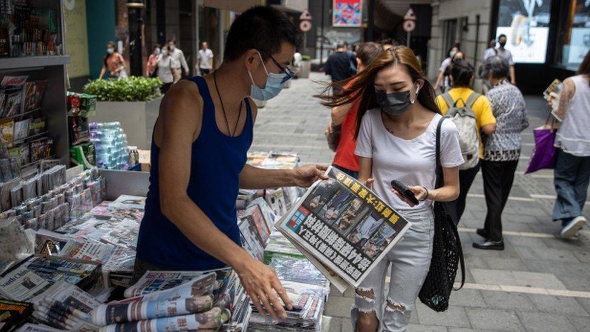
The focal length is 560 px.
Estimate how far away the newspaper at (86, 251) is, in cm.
322.1
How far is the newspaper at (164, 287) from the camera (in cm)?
193.2
